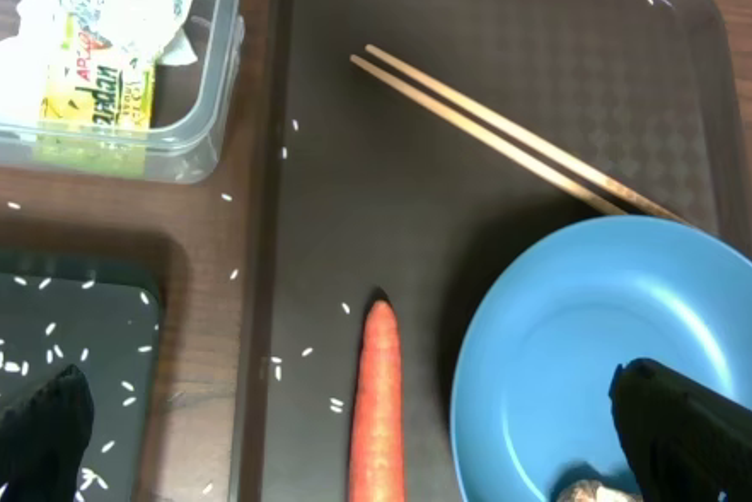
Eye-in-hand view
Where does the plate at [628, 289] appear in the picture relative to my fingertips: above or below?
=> above
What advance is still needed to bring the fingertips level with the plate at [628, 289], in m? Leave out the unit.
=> 0.188
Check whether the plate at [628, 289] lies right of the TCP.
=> yes
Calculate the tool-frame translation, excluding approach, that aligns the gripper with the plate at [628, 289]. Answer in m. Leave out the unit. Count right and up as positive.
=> (0.157, -0.114)
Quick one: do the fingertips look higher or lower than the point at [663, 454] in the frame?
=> higher
